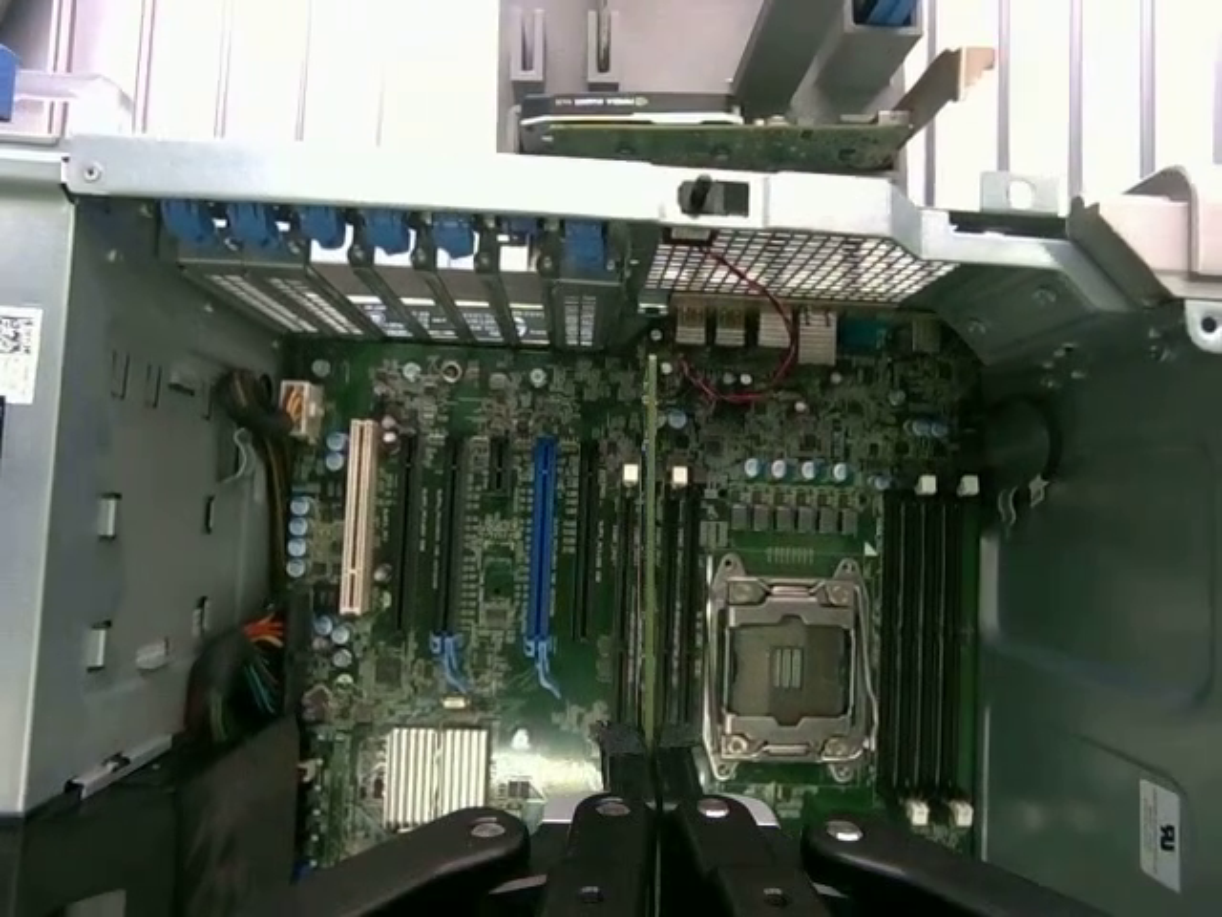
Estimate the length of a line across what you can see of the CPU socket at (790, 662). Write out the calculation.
Real size ~ 8.2 cm
Edges: (790, 579), (790, 761)
Size in pixels = 761 - 579 = 182 px
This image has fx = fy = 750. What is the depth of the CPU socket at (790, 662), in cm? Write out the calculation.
Distance from the camera = focal length * real size / size in pixels = 750 * 8.2 / 182 = 33.8 cm
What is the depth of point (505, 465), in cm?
34.0
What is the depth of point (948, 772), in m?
0.345
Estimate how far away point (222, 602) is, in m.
0.295
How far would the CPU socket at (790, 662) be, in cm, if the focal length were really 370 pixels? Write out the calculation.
Distance from the camera = focal length * real size / size in pixels = 370 * 8.2 / 182 = 16.7 cm
